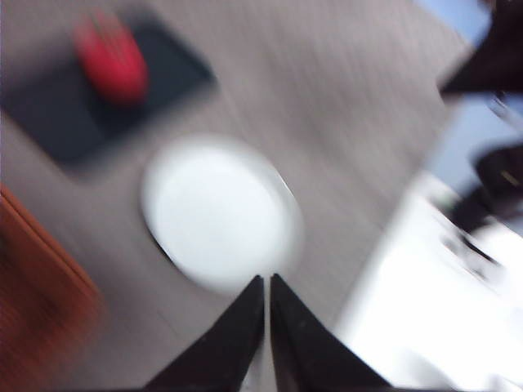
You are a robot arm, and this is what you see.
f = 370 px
How much is the distance from the plate @ 221,212 to point 313,279, in centimeters? That's roughly 14.3 cm.
How much distance separates the camera from the plate @ 221,212, in centimeters? Close to 47.5 cm.
Measure point 251,271 to point 131,218, straight line. Report lengths in centimeters. Estimated: 15.7 cm.
Depth check: is point 224,116 in front of point 131,218 from the camera's point of view? (Y/N) N
What distance separates point 386,365 from the camera, in centimeters? Maybe 43.2 cm.
